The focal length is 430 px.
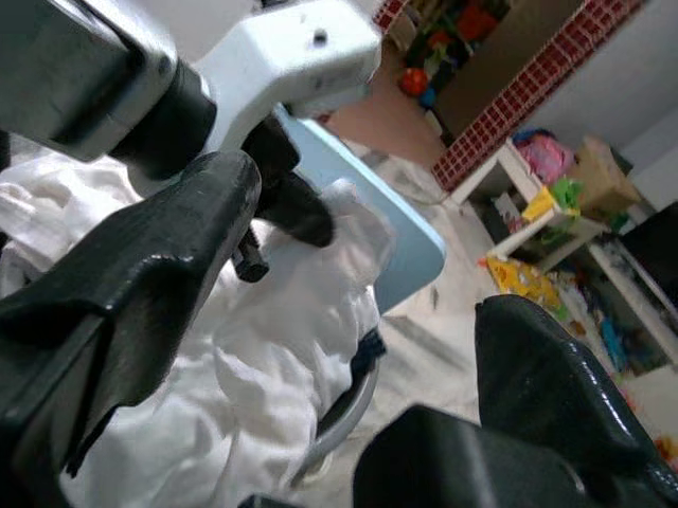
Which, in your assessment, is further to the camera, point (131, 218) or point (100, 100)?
point (100, 100)

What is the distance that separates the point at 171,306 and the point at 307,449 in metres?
0.221

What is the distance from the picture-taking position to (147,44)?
125mm

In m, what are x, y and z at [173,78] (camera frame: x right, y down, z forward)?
(-0.051, -0.054, 0.136)

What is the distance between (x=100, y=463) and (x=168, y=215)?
0.660ft

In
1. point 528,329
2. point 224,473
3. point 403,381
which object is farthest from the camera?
point 403,381

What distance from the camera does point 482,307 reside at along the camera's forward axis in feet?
0.340

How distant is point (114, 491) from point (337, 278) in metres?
0.160

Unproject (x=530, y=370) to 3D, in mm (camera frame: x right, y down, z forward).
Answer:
(35, 22, 78)

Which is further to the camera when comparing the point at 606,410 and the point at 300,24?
the point at 300,24

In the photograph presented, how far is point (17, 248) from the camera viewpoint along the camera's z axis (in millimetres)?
264

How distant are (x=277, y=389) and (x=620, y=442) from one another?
221mm

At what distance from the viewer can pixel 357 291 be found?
0.285 meters

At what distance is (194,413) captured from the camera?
237 mm

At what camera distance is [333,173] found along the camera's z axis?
50.1 cm

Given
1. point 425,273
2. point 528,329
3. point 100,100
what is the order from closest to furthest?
1. point 528,329
2. point 100,100
3. point 425,273

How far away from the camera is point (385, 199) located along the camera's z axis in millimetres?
502

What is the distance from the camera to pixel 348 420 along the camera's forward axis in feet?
1.037

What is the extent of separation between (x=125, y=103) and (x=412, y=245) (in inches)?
16.03

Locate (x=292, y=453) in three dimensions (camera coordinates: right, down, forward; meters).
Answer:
(-0.025, 0.116, 0.244)

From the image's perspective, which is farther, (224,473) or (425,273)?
(425,273)

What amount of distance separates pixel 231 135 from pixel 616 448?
13.8 centimetres

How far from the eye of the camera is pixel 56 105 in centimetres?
12.0
